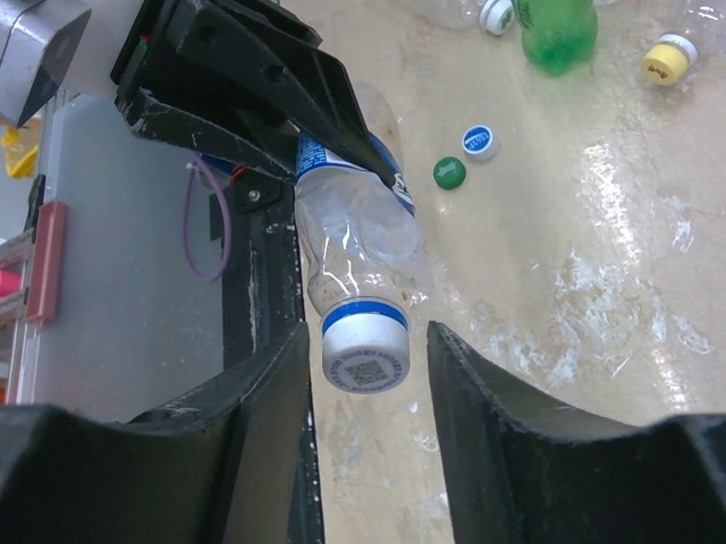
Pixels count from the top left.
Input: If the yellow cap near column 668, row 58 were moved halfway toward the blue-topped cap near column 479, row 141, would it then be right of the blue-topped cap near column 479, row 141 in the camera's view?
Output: Yes
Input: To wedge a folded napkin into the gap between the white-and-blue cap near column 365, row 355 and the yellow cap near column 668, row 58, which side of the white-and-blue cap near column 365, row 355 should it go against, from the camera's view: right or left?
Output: Right
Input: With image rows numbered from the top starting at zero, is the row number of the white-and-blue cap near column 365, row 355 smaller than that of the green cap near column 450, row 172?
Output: No
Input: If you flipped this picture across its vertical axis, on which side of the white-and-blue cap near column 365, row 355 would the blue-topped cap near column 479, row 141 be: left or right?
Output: Left
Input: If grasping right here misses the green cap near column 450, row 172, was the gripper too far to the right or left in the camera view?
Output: Left
